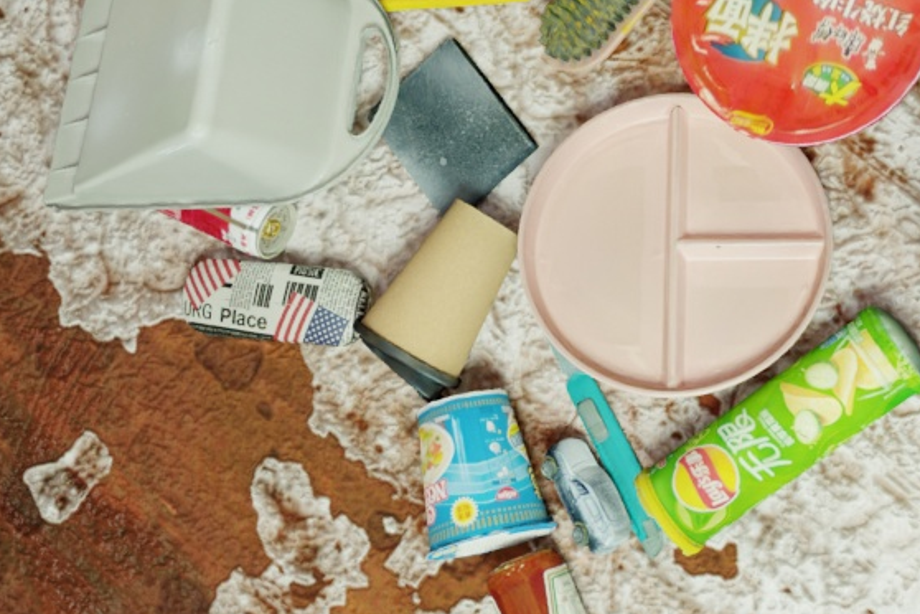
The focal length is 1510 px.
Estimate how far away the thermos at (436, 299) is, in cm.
114.7
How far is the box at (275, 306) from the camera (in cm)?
120.9
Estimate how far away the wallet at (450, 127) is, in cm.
118.8
